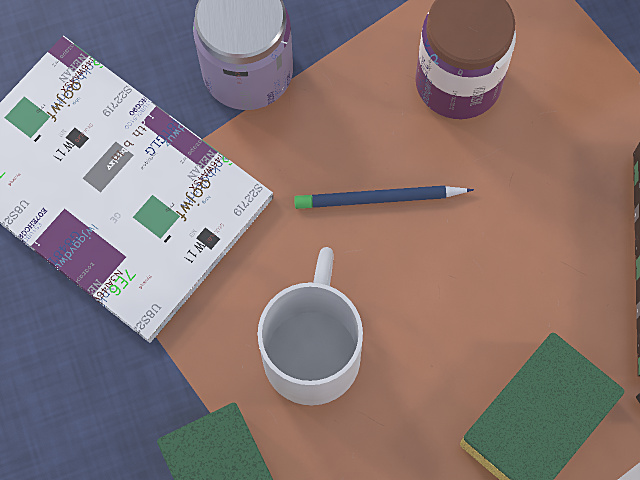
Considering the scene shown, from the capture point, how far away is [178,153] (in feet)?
3.411

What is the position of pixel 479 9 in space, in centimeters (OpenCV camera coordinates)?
(11.7, -16.9, 97.3)

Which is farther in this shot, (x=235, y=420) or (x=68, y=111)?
(x=68, y=111)

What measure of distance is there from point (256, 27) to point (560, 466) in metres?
0.387

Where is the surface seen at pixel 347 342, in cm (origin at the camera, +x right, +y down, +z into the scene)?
(2.1, 7.8, 100.2)

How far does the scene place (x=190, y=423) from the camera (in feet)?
3.117

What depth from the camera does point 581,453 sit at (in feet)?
3.213

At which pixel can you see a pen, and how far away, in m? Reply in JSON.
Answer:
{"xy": [377, 196], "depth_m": 1.031}

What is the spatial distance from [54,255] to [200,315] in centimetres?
12.1

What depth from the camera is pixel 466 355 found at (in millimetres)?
1003

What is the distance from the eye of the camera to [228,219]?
1023 mm

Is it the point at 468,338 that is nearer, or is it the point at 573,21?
the point at 468,338

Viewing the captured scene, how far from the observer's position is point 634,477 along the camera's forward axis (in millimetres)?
1589

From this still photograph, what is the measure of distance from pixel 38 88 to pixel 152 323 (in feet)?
0.712

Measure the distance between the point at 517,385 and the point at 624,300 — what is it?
0.397 ft

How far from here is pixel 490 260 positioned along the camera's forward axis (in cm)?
102.5

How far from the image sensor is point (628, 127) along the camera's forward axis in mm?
1058

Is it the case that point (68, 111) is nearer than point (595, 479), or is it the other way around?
point (595, 479)
